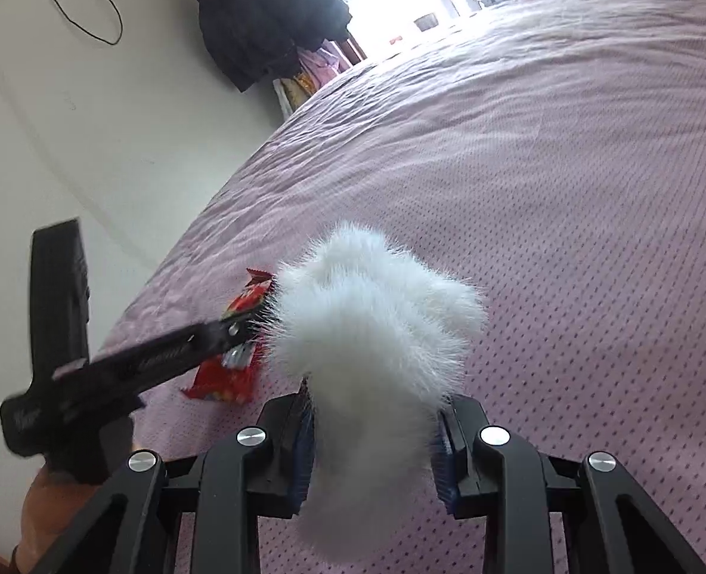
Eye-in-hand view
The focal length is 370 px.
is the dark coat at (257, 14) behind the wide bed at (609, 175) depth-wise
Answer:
Yes.
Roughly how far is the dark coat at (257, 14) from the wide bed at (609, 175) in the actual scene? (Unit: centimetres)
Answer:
202.5
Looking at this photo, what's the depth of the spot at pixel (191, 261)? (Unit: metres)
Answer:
0.512
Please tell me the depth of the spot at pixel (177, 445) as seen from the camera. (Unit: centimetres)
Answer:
22.3
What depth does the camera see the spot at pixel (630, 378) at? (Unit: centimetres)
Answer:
10.1
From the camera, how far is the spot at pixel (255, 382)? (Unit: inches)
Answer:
8.4
